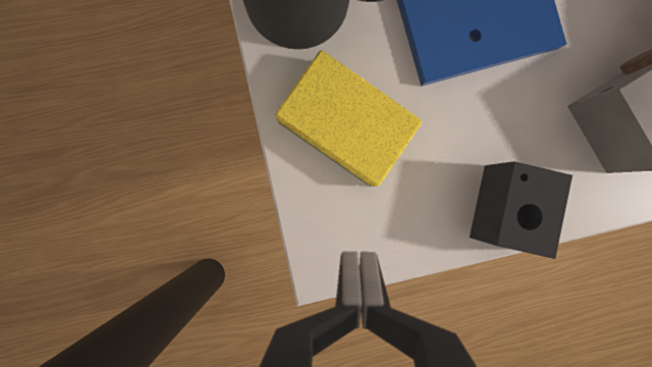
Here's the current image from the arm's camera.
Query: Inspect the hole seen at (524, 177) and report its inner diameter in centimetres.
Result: roughly 0.6 cm
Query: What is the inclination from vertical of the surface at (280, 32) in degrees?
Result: roughly 0 deg
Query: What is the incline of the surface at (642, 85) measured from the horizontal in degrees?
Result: roughly 0 deg
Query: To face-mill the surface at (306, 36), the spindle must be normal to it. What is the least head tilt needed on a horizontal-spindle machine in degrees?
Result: roughly 0 deg
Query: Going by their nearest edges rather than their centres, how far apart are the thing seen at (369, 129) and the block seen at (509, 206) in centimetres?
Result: roughly 6.7 cm
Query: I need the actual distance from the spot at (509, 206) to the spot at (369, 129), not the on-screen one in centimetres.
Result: roughly 11.3 cm
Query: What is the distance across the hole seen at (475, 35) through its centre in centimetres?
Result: roughly 1.0 cm
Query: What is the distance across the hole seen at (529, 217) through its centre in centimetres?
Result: roughly 1.9 cm
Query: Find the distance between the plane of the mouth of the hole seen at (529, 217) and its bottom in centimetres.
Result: roughly 2.1 cm
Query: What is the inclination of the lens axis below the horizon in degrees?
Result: roughly 87 deg
